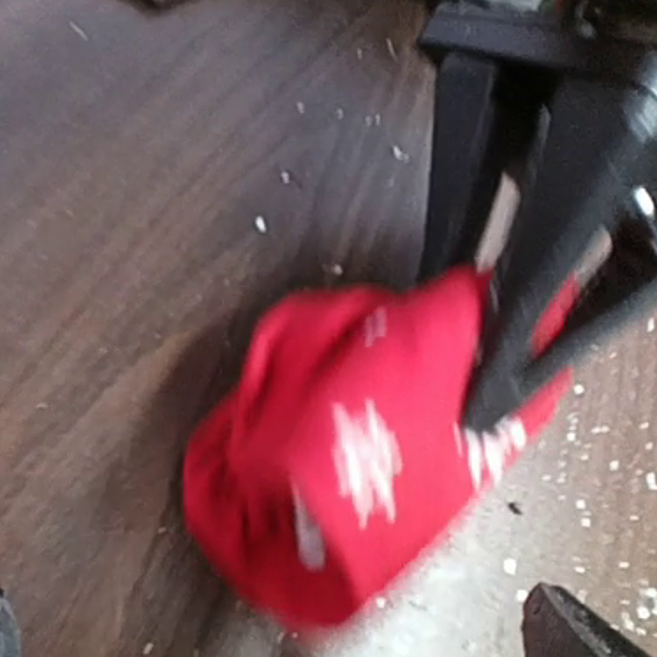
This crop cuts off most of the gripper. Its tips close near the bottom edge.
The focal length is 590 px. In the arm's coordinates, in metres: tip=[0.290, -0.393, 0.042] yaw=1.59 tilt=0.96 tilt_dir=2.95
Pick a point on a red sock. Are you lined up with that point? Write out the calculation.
Red sock: at (333, 465)
Going straight down, the gripper lands at: (231, 626)
Error right in the image ≈ 0.005 m
Error up in the image ≈ 0.025 m
Image right, in the arm's axes = (cos(yaw), sin(yaw)) = (cos(1.59), sin(1.59)) = (-0.019, 1.000)
Image up, in the arm's axes = (-sin(yaw), cos(yaw)) = (-1.000, -0.019)
Move = error right × image right + error up × image up = 0.005 × (-0.019, 1.000) + 0.025 × (-1.000, -0.019) = (-0.025, 0.005) m
Goal = tip + move = (0.290, -0.393) + (-0.025, 0.005) = (0.265, -0.388) m
Length of the move = √((-0.025)² + 0.005²) = 0.025 m
Lined up (within 0.02 m)? 0.025 ≥ 0.02, so no
